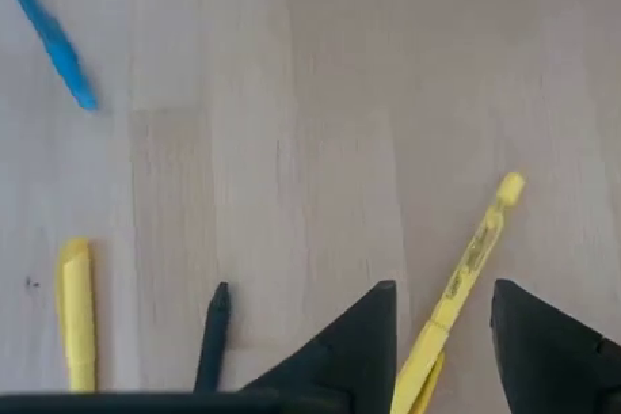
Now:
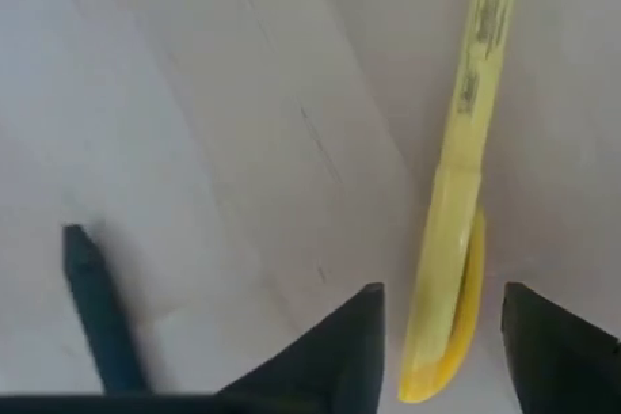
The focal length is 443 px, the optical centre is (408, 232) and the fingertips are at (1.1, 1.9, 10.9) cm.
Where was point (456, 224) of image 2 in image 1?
[425, 357]
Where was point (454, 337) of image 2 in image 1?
out of view
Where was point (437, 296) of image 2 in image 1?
[402, 394]
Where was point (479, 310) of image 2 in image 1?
[424, 410]
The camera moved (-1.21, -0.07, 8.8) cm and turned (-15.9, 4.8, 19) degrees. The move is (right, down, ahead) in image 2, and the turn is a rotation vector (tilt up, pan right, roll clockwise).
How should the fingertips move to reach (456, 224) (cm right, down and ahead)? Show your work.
Same point in image 1: (425, 357)
Lens distortion: small
Without the rotation = (425, 357) rotated by (15.9, -4.8, -19) degrees = (407, 227)
Parallax in x = 407 - 456 = -49 px
Pixels from centre = 407 - 408 = -1 px
Depth = (focal length · move right - pixels from centre · move ahead) / parallax = (443 · (-1.21) - (-1) · 8.8) / (-49) = (-536.03 - (-8.8)) / (-49) = -527.23 / (-49) = 10.8 cm
Right of the camera = (x - centre x) · depth / focal length = (456 - 408) · 10.8 / 443 = 1.2 cm
Down from the camera = (y - centre y) · depth / focal length = (224 - 232) · 10.8 / 443 = -0.2 cm
From the fingertips = (right, down, depth) - fingertips = (1.2, -0.2, 10.8) - (1.1, 1.9, 10.9) = (0.1, -2.1, -0.1) cm
If I closed now, would that point be between the fingertips? no
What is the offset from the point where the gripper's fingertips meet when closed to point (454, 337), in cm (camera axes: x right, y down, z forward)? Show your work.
Same point in image 1: out of view, so can't triangulate
Estimated depth ≈ 11.4 cm
Right of the camera = (x - centre x) · depth / focal length = (454 - 408) · 11.4 / 443 = 1.2 cm
Down from the camera = (y - centre y) · depth / focal length = (337 - 232) · 11.4 / 443 = 2.7 cm
From the fingertips = (right, down, depth) - fingertips = (1.2, 2.7, 11.4) - (1.1, 1.9, 10.9) = (0.1, 0.8, 0.5) cm
If I closed now, would that point be between the fingertips? yes
